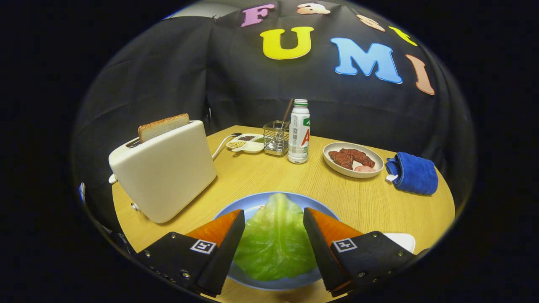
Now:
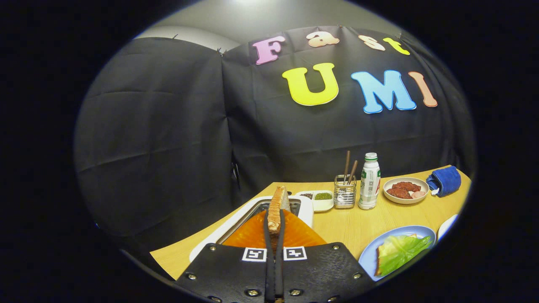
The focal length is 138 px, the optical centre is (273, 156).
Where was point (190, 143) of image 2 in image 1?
[168, 92]
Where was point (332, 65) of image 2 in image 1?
[311, 28]
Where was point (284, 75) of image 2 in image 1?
[261, 34]
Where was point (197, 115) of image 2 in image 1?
[177, 69]
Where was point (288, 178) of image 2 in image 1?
[248, 122]
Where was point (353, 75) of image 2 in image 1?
[332, 39]
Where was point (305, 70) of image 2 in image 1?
[282, 30]
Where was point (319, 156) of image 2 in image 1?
[278, 107]
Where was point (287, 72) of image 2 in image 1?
[265, 32]
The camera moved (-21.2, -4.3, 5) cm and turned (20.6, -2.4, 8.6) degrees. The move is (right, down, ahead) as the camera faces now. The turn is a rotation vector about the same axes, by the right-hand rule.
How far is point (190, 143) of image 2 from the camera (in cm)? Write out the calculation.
In image 1: (168, 92)
Lens distortion: too large to triangulate
Depth ~ 62.1 cm
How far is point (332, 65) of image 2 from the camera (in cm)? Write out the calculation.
In image 1: (311, 28)
Lens distortion: too large to triangulate
Depth ~ 57.3 cm
